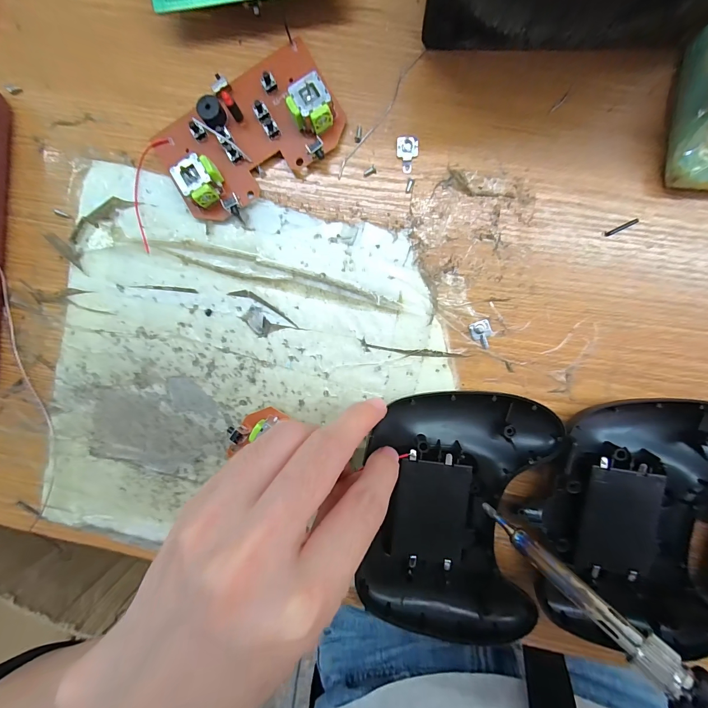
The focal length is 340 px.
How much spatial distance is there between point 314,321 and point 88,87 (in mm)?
172

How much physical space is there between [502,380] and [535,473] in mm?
53

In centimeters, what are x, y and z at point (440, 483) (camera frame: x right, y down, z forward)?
(4.3, 6.4, 16.9)

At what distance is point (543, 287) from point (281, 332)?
13.6cm

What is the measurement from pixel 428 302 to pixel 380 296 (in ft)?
0.08

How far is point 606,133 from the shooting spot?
164 millimetres

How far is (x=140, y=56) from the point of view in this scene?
0.18 m

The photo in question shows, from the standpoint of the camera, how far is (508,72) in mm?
166

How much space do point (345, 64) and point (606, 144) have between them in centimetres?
13.3

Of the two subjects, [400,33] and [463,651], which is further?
[463,651]

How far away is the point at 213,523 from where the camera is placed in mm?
106

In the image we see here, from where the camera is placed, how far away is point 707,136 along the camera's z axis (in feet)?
0.47

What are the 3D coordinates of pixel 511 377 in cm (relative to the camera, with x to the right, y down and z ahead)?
(8.1, 1.2, 17.7)

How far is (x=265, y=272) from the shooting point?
0.18m

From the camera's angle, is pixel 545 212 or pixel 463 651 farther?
pixel 463 651

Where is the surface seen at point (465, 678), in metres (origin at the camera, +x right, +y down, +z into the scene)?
(0.076, 0.221, 0.234)

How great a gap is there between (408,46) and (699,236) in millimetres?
168

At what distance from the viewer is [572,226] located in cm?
16.9

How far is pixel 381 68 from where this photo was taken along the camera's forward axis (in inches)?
6.72

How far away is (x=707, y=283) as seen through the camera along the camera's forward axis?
0.546 ft
